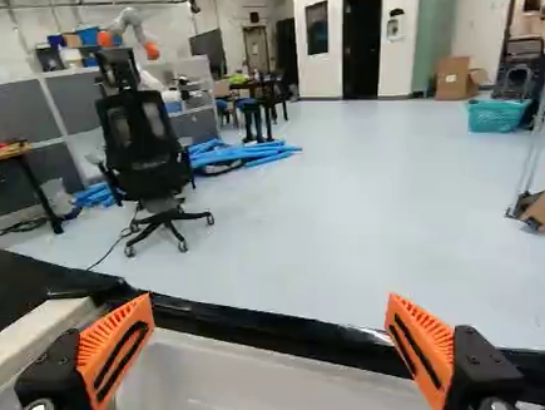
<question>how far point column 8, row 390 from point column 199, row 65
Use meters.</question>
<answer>They're about 3.90 m apart.</answer>
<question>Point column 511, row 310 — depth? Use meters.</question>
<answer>1.24 m.</answer>
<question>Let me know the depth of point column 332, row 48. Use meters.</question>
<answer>7.19 m, roughly.</answer>
